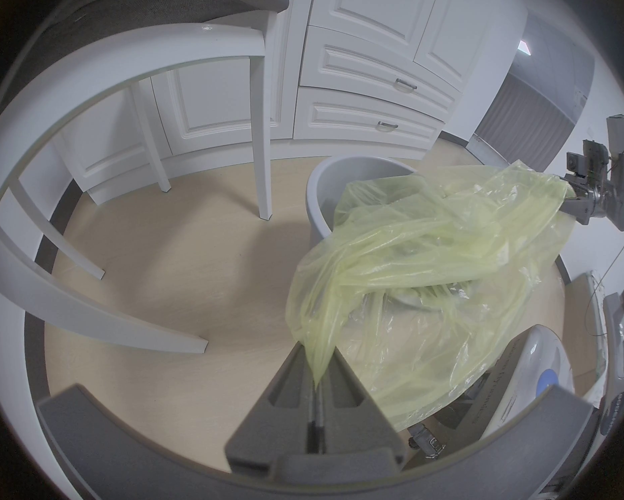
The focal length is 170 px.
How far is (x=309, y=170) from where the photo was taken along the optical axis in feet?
1.932

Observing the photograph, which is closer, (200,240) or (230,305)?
(230,305)

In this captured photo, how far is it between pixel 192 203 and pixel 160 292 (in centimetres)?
26.6

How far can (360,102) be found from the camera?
0.484m

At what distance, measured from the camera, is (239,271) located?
35.5cm

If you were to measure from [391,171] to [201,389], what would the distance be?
1.616 ft

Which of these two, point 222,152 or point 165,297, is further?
point 222,152

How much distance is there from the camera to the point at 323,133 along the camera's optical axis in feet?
1.844

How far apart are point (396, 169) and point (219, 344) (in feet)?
1.403

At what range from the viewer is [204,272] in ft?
1.114

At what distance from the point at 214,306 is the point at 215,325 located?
38mm

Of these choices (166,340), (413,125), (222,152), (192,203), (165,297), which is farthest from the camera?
(413,125)

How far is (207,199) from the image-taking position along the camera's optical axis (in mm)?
449

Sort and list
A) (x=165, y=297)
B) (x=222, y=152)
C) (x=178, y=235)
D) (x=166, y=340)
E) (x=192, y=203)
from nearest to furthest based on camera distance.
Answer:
(x=166, y=340), (x=165, y=297), (x=178, y=235), (x=192, y=203), (x=222, y=152)

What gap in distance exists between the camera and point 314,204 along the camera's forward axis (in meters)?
0.155

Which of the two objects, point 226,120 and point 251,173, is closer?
point 226,120

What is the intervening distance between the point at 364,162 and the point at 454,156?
1.642 metres

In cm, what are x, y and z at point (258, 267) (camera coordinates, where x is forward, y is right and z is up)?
(36.6, -11.7, -3.7)

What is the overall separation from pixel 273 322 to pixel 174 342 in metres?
0.176

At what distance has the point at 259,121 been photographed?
0.236 meters

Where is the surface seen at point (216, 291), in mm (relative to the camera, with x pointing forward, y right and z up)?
(324, -195, -84)

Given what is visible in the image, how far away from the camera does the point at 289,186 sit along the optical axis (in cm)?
52.5

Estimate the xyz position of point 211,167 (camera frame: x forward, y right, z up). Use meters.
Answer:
(0.520, -0.348, 0.287)
